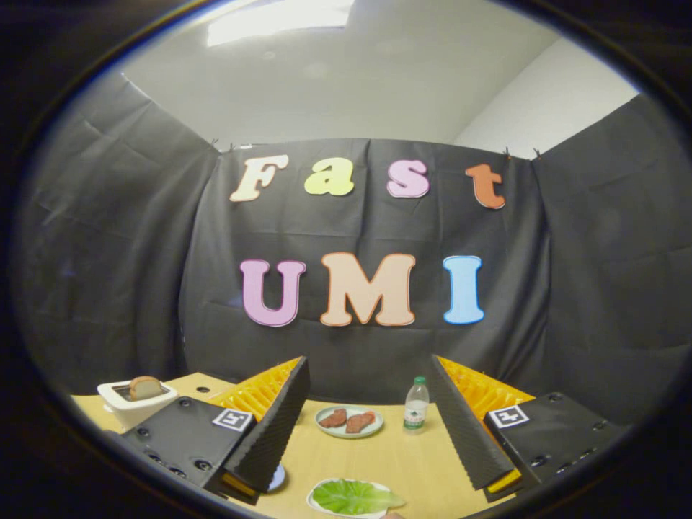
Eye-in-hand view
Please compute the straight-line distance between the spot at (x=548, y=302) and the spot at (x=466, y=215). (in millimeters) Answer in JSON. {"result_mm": 591}
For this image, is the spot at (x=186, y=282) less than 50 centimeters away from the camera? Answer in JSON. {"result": false}
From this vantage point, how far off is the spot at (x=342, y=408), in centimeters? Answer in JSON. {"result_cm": 63.7}
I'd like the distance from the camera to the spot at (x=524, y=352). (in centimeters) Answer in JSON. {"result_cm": 70.5}
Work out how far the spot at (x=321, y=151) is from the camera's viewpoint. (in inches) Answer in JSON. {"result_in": 44.0}
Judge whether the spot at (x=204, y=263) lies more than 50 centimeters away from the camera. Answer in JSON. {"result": true}
